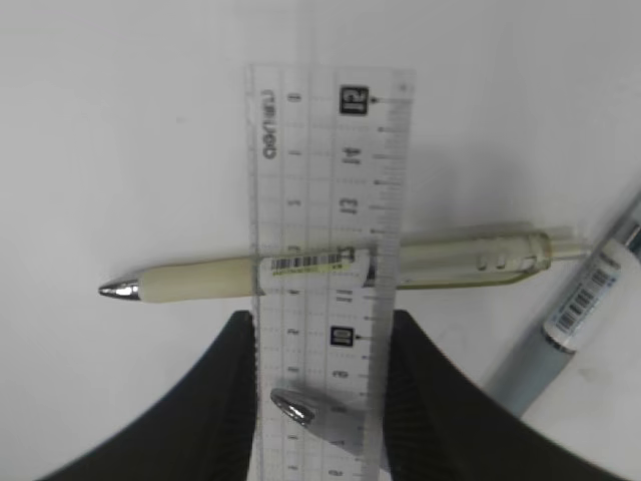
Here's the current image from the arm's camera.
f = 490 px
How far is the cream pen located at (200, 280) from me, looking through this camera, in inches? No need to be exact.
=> 6
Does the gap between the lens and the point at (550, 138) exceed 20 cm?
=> No.
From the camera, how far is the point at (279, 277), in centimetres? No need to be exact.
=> 14
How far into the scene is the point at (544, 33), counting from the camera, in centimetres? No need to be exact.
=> 12
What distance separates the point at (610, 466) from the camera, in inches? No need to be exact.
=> 7
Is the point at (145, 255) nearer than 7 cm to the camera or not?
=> No.
